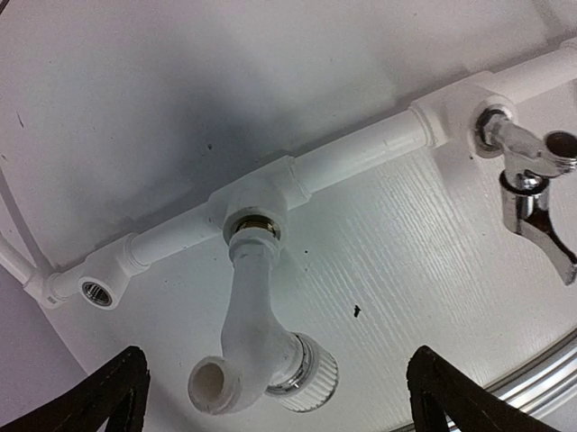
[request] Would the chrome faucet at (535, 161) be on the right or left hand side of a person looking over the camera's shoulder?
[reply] Right
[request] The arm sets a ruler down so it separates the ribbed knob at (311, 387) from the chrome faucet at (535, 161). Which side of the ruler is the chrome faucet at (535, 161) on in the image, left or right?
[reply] Right
